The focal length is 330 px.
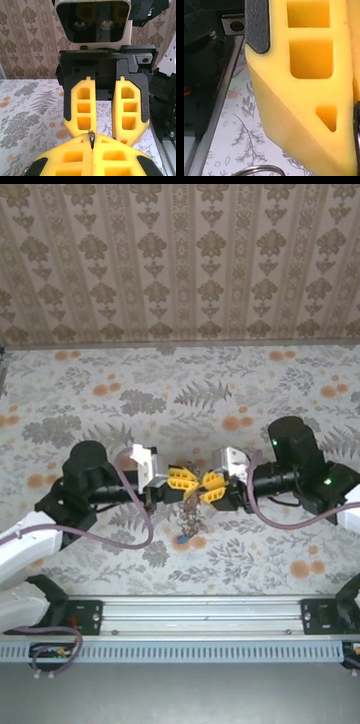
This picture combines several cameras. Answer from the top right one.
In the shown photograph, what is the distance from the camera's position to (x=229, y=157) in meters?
0.382

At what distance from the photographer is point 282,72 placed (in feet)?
0.251

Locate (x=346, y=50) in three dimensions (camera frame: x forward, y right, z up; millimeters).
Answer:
(76, 18, 9)

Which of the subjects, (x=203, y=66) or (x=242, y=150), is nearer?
(x=242, y=150)

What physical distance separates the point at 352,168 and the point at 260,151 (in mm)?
322

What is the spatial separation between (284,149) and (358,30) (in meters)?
0.038

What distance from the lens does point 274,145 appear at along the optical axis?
1.274 feet

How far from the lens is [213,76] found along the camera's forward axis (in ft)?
1.493

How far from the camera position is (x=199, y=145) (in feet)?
1.322

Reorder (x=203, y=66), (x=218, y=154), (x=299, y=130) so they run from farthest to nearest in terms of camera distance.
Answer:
(x=203, y=66) → (x=218, y=154) → (x=299, y=130)

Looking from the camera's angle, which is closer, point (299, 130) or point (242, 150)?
point (299, 130)

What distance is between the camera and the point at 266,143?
0.390 meters

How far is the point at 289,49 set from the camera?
0.080 metres

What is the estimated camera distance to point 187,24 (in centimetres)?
37.6

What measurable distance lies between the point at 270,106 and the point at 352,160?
2.4 centimetres

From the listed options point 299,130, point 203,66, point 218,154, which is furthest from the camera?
point 203,66

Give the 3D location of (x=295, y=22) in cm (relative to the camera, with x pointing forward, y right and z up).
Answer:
(8.6, 0.6, 1.7)

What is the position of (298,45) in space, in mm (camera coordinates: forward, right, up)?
(79, 6, 10)

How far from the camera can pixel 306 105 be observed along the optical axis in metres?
0.073

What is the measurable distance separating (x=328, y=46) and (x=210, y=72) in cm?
38.2

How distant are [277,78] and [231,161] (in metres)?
0.316

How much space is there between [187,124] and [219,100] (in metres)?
0.056
